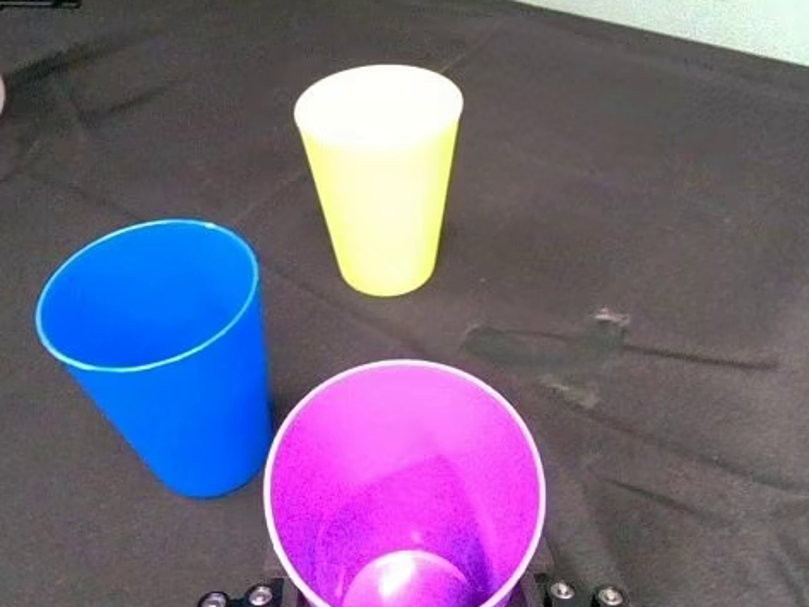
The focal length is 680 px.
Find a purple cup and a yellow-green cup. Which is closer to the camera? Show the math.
Purple cup: pixel (406, 508), depth ≈ 18.9 cm
Yellow-green cup: pixel (377, 182), depth ≈ 24.9 cm
Compare the depths: 18.9 < 24.9
Closer to the camera: purple cup
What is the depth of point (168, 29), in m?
0.532
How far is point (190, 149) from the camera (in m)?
0.402
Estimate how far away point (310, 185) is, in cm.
36.7
